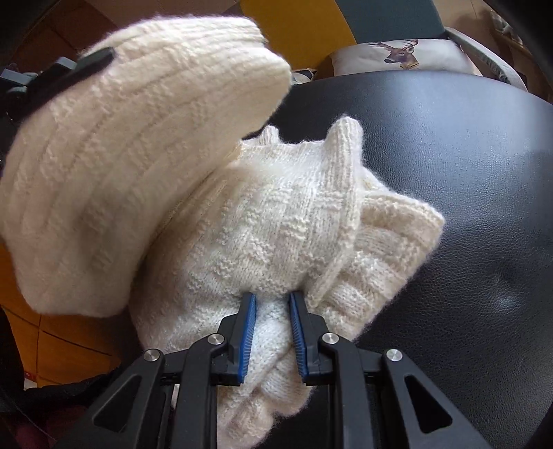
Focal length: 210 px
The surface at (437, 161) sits 14.0 centimetres from the camera.
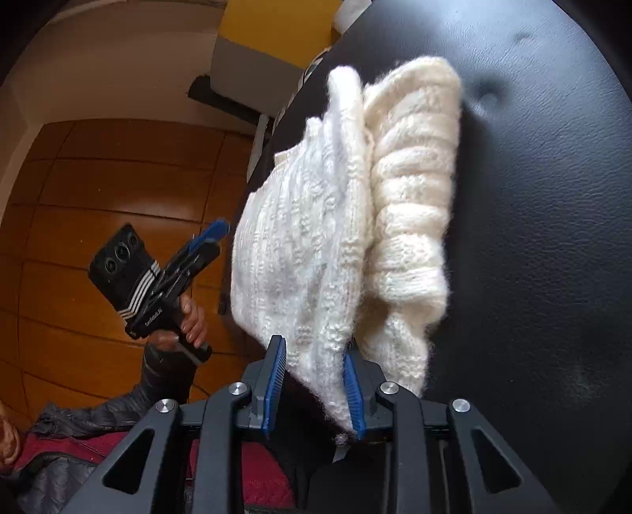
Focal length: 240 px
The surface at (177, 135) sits 133.9 centimetres from the camera.
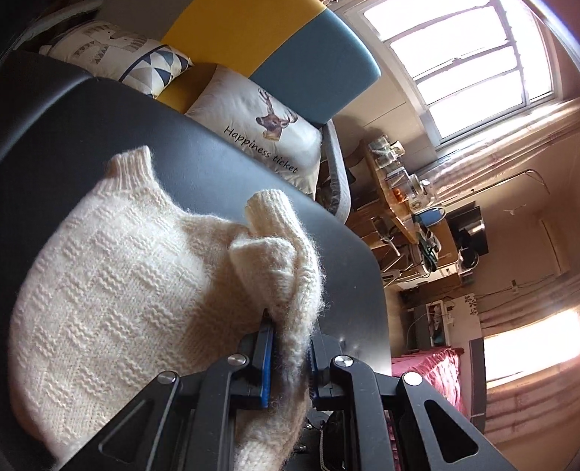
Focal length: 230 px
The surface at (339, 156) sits 81.8 centimetres from the camera.
